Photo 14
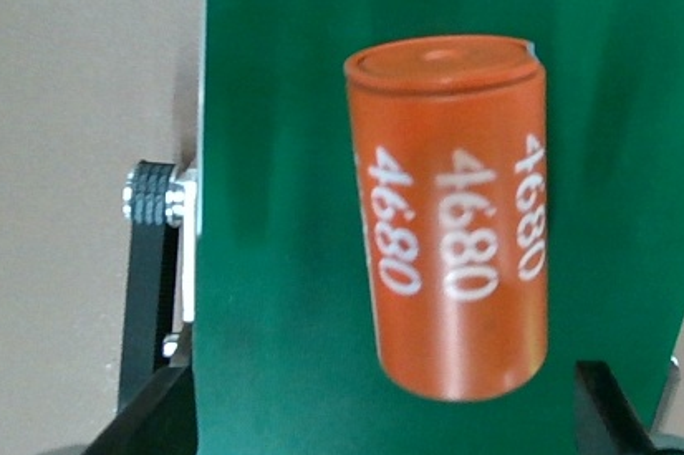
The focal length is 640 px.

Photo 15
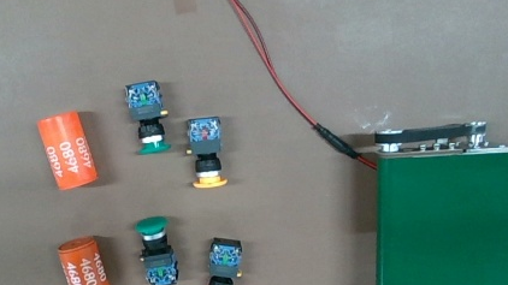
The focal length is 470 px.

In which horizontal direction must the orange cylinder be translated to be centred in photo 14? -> left
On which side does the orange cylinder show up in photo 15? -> left
